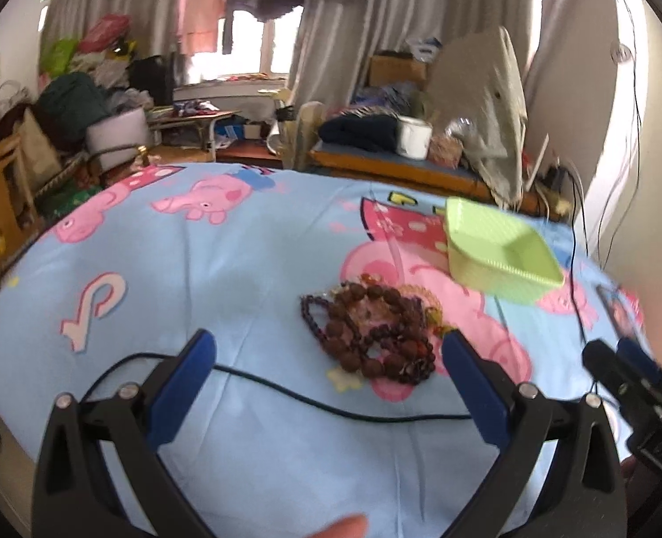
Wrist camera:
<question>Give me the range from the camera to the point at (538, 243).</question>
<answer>33.3 cm</answer>
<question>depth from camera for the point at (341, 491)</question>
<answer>13.2 cm</answer>
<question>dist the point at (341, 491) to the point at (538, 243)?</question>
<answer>41.4 cm</answer>
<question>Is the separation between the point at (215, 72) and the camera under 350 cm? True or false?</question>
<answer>true</answer>
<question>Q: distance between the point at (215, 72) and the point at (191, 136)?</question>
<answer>59.4 cm</answer>
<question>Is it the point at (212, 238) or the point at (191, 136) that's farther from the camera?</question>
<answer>the point at (191, 136)</answer>
